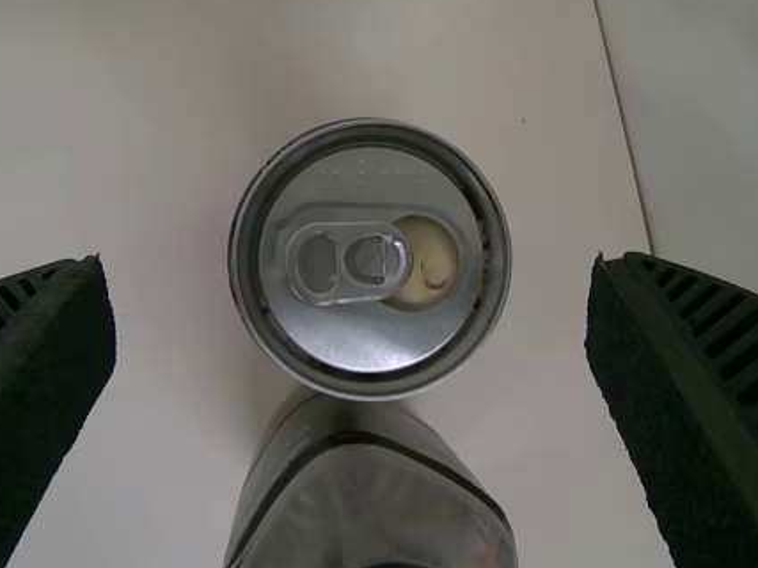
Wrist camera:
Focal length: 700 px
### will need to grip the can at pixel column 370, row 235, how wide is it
5.4 cm

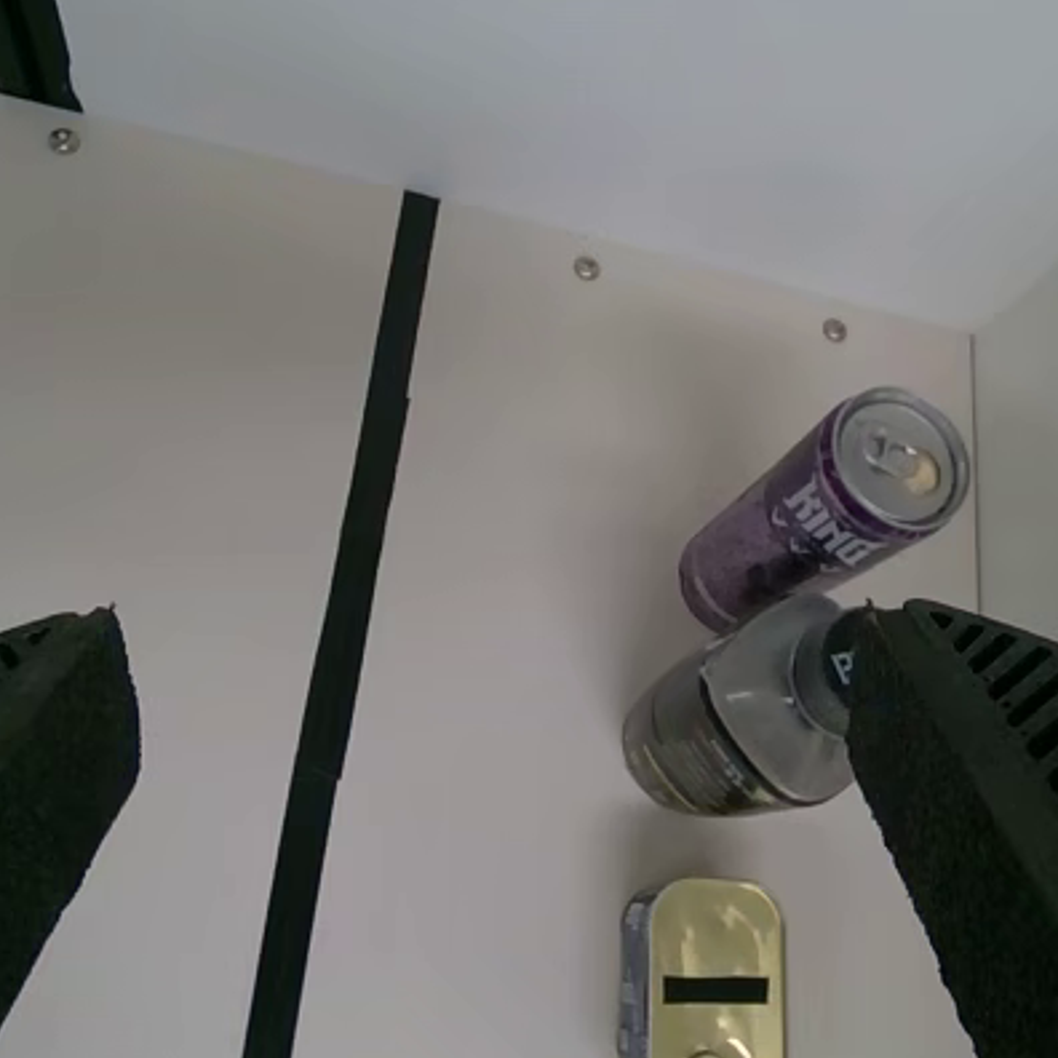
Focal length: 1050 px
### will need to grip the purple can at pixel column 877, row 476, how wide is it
5.1 cm

